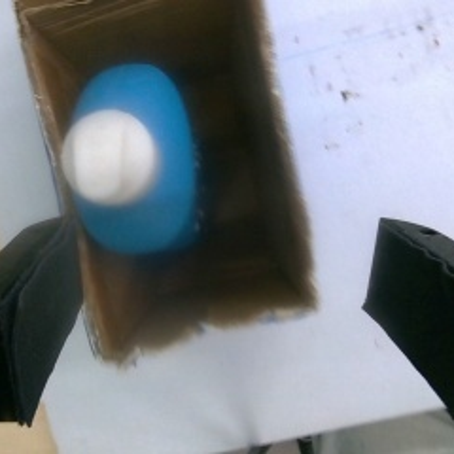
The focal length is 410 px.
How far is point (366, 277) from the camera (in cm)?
32.2
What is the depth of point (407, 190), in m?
0.318
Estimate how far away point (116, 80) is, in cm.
17.1
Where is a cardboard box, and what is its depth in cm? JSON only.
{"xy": [243, 156], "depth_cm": 32.4}
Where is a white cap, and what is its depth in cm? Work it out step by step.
Location: (110, 156)
Edge pixels: (111, 110), (111, 205)
Size in the image = 205 - 110 = 95 px
Real size ≈ 3.2 cm
Distance from the camera = focal length · real size / size in the image = 410 · 3.2 / 95 = 13.8 cm
